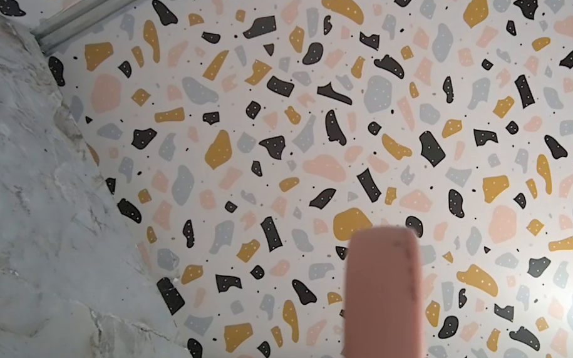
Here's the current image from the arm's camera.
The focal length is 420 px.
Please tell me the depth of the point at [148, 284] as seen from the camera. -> 675 mm
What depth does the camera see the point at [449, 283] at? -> 679 mm
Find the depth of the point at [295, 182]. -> 738 mm
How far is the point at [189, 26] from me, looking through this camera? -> 780 mm
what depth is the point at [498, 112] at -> 683 mm
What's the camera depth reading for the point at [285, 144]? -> 745 mm
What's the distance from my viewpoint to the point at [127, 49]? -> 798 mm
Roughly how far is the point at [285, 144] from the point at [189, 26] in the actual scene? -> 246 mm
